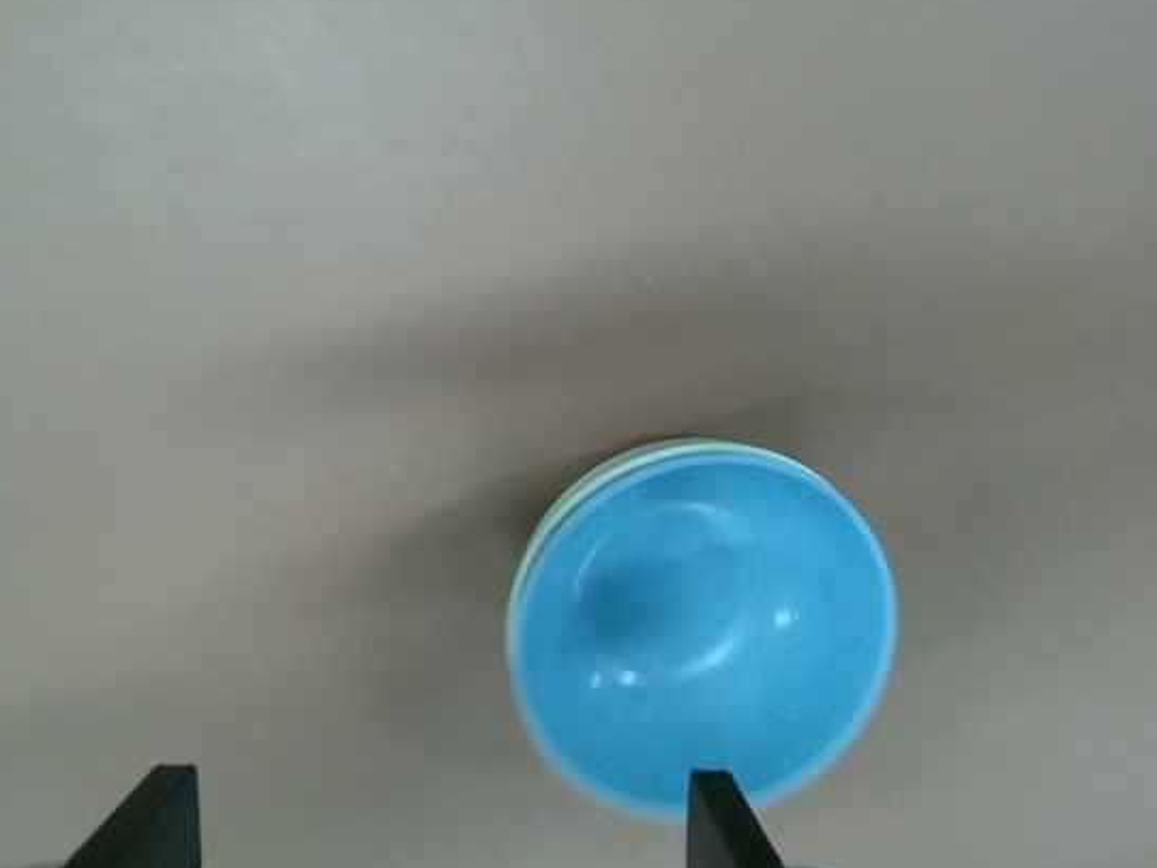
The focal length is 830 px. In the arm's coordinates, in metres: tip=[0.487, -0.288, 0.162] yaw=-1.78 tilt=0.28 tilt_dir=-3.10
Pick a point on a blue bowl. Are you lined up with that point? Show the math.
Blue bowl: pixel (703, 605)
Spot straight below the gripper: (439, 479)
Gap right in the image ≈ 0.104 m
Gap up in the image ≈ -0.053 m
Image right, in the arm's axes = (cos(yaw), sin(yaw)) = (cos(-1.78), sin(-1.78)) = (-0.208, -0.978)
Image up, in the arm's axes = (-sin(yaw), cos(yaw)) = (0.978, -0.208)
Move = gap right × image right + gap up × image up = 0.104 × (-0.208, -0.978) + (-0.053) × (0.978, -0.208) = (-0.073, -0.091) m
New position = tip + move = (0.487, -0.288) + (-0.073, -0.091) = (0.414, -0.379) m
Length of the move = √((-0.073)² + (-0.091)²) = 0.117 m
Lined up (within 0.02 m)? 0.117 ≥ 0.02, so no
